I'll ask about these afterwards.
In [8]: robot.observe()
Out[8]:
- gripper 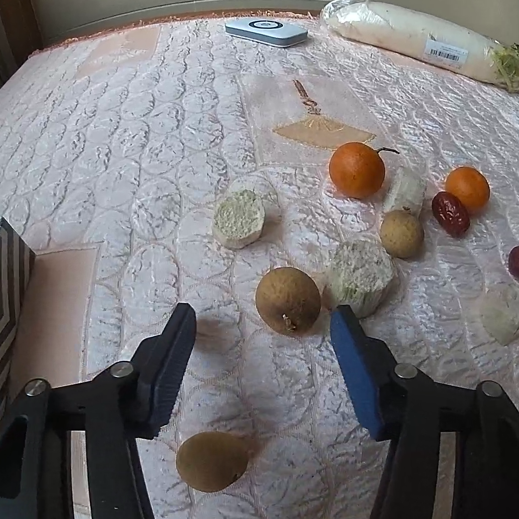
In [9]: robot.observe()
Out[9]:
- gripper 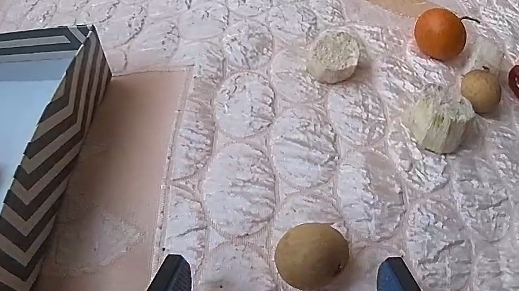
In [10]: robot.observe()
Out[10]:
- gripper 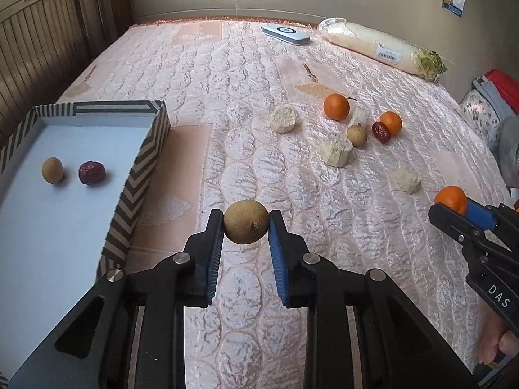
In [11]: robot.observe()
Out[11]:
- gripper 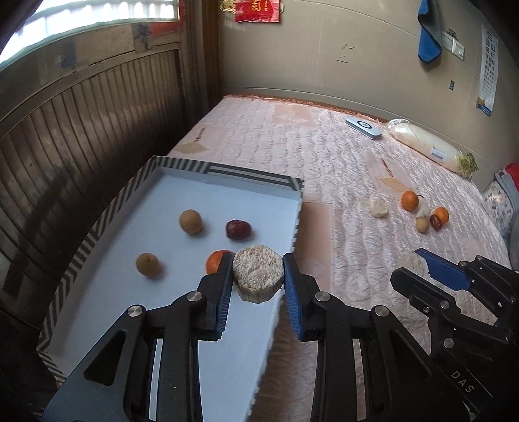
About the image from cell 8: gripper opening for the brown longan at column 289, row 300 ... 0.028 m
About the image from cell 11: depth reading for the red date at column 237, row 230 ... 0.209 m
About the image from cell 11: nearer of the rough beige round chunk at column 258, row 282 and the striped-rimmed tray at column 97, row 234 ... the rough beige round chunk
